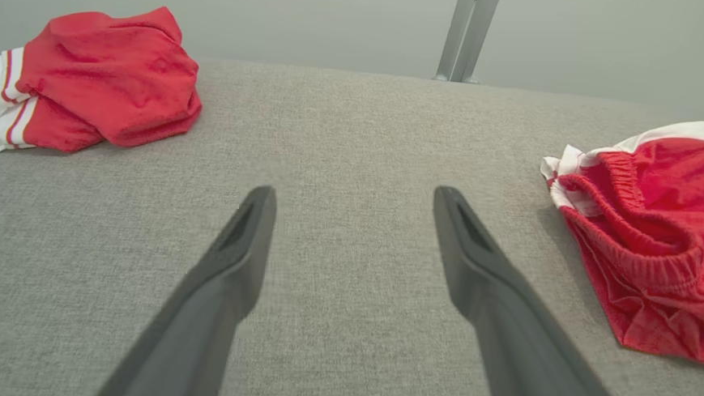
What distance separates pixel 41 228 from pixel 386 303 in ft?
0.636

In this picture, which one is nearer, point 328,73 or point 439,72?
point 328,73

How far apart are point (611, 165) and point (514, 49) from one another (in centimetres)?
59.8

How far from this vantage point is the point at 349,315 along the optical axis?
203mm

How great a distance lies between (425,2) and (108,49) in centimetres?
56.3

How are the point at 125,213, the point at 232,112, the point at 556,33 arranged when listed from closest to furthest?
1. the point at 125,213
2. the point at 232,112
3. the point at 556,33

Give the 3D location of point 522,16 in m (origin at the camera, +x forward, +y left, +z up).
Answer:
(0.721, -0.316, 0.338)

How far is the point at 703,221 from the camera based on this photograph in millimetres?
216

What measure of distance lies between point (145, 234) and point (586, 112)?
451 mm

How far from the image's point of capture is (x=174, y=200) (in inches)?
9.40

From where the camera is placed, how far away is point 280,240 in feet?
0.752

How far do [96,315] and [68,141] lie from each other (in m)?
0.133

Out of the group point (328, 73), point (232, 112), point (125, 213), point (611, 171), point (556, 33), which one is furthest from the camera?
point (556, 33)

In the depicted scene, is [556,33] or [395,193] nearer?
[395,193]

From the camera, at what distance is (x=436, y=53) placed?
74.8cm

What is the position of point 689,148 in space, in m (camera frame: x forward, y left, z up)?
(0.259, -0.223, 0.033)

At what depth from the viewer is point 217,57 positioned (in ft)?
2.314

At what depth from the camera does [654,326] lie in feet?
0.679

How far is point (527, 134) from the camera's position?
365mm

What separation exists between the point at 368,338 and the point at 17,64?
1.054ft

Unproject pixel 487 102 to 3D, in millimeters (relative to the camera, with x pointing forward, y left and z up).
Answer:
(419, -144, 102)

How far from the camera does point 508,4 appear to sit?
70.3cm

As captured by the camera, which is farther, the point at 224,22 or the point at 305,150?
the point at 224,22
